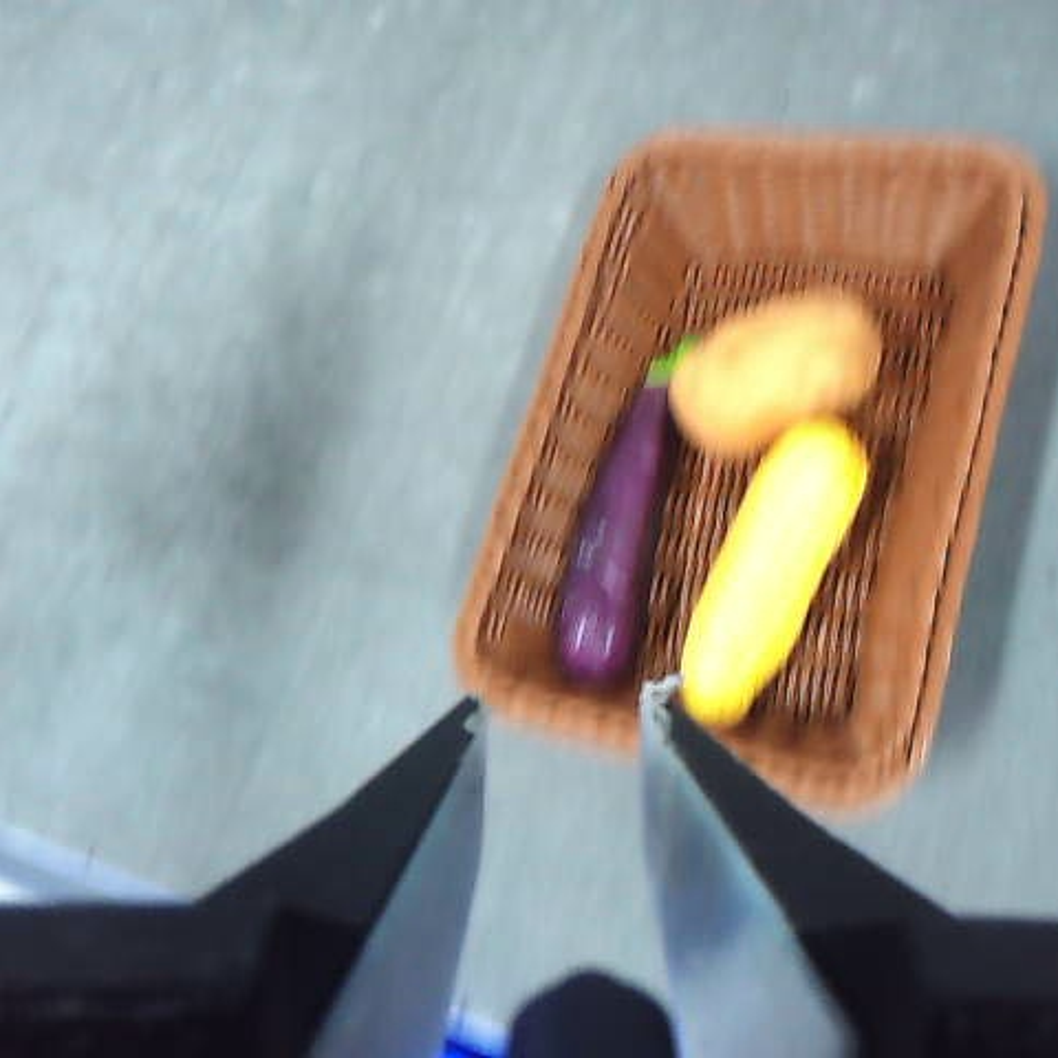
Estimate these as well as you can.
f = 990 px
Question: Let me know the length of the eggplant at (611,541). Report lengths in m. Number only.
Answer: 0.145

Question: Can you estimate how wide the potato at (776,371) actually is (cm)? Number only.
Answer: 5.6

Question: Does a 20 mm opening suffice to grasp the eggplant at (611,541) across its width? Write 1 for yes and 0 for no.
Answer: 0

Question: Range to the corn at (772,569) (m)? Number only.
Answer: 0.404

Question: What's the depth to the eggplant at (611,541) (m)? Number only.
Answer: 0.425

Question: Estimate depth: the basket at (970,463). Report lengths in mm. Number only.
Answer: 387

